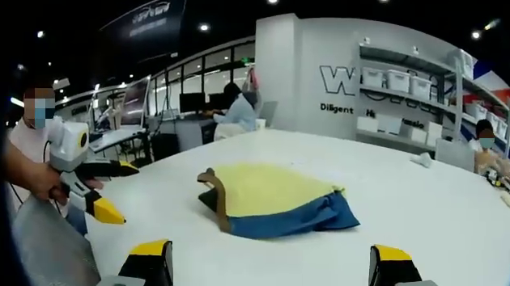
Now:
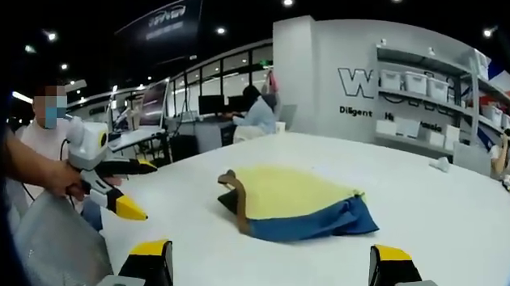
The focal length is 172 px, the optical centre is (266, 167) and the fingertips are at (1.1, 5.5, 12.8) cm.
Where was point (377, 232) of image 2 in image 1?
[358, 227]
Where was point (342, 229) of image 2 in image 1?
[322, 225]
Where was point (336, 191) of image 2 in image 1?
[316, 188]
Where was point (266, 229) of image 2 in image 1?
[247, 227]
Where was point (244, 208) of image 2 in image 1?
[224, 206]
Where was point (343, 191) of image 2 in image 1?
[323, 187]
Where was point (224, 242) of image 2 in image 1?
[206, 240]
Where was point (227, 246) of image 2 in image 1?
[210, 244]
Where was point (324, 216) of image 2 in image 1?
[304, 212]
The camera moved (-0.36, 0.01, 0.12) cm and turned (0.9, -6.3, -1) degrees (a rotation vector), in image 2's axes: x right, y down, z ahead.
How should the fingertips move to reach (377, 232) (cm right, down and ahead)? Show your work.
Same point in image 1: (358, 227)
Lens distortion: too large to triangulate
Depth ≈ 25.0 cm
Right of the camera ≈ 20.5 cm
Down from the camera ≈ 11.9 cm
Offset = (right, down, depth) - fingertips = (20.5, 11.9, 25.0) - (1.1, 5.5, 12.8) = (19.4, 6.4, 12.2) cm
Between the fingers? no
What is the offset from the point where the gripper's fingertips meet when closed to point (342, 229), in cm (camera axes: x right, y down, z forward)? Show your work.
Same point in image 1: (322, 225)
Lens distortion: too large to triangulate
Depth ≈ 25.8 cm
Right of the camera ≈ 12.9 cm
Down from the camera ≈ 10.6 cm
Offset = (right, down, depth) - fingertips = (12.9, 10.6, 25.8) - (1.1, 5.5, 12.8) = (11.8, 5.1, 13.0) cm
Between the fingers? no
